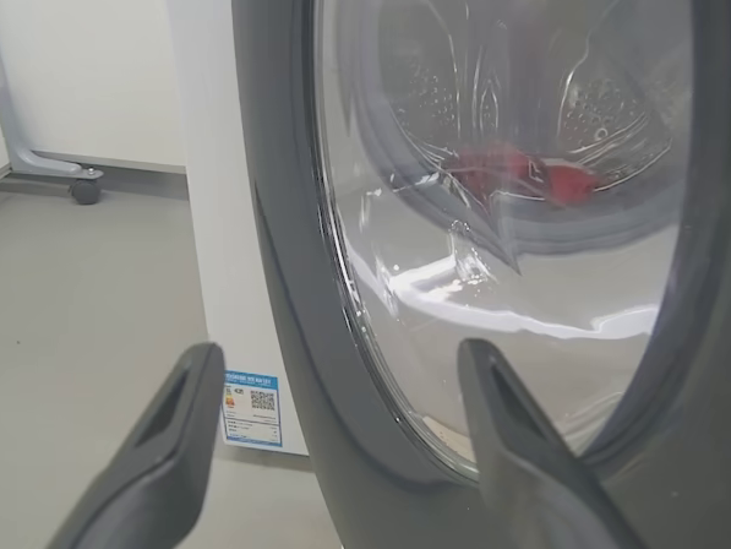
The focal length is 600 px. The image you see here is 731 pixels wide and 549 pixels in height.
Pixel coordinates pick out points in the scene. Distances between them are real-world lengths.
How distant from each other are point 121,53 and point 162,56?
82 millimetres

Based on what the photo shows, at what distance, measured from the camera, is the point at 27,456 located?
641mm

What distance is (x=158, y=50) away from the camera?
1.054 m

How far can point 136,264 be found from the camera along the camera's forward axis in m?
1.002

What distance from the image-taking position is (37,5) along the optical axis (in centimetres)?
104.7

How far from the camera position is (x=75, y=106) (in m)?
1.141

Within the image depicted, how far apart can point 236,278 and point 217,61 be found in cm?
18.6

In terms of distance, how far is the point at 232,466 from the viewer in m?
0.648

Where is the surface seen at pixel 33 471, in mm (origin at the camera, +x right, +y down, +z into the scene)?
(-365, 218, 624)

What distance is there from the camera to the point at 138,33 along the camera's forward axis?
105.0cm

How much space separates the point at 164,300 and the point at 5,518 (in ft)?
1.338

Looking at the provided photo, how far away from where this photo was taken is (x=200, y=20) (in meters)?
0.408

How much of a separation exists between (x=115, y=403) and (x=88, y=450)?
0.077 m

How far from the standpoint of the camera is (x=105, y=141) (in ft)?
3.857

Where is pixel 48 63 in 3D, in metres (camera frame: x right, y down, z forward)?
(-0.601, -0.401, 1.103)

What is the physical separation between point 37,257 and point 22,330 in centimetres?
21.3

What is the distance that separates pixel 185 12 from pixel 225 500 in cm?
46.4

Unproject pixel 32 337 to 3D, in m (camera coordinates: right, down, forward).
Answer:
(-0.475, 0.092, 0.818)
